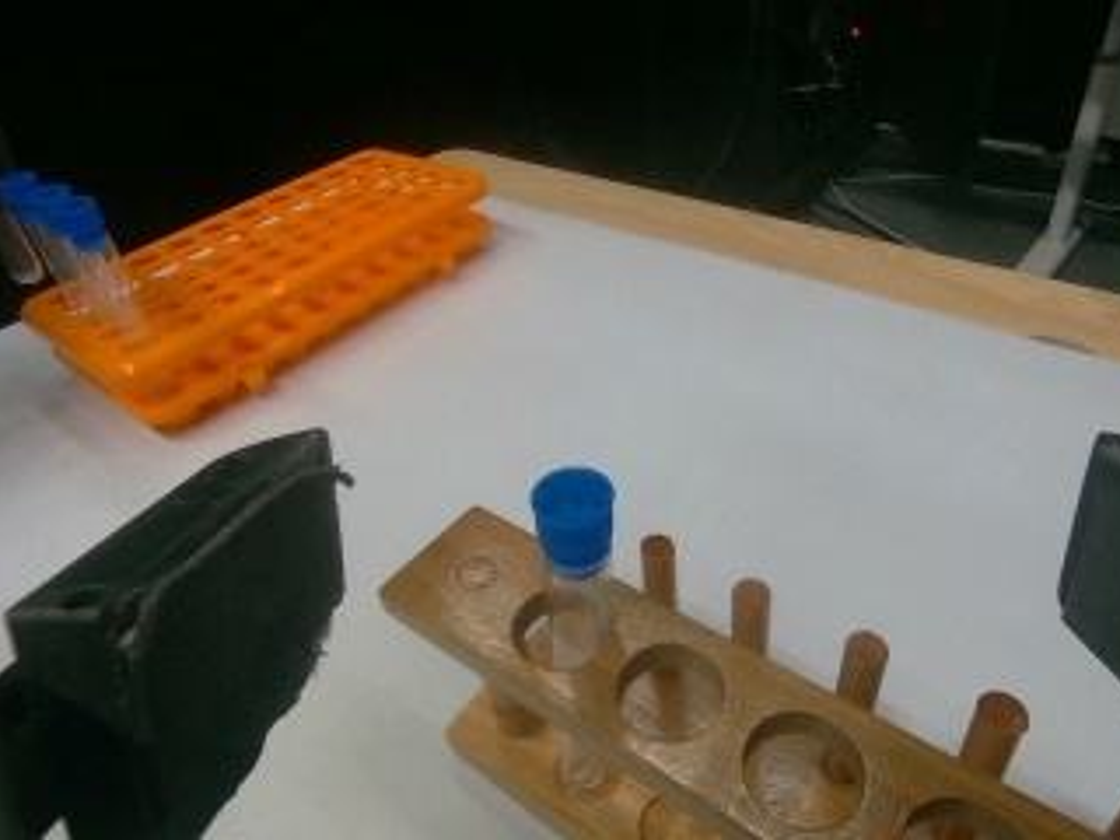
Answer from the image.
Question: Which horizontal direction in the frame leads the orange rack near <274, 271> to the blue cap near <575, 495>?
a) left
b) right
Answer: b

Question: When the orange rack near <274, 271> is the comparison point, does the blue cap near <575, 495> sit closer to the camera or farther from it?
a) closer
b) farther
Answer: a

Question: Is the blue cap near <575, 495> too wide relative to a 30 millimetres gripper opening?
a) No
b) Yes
Answer: a

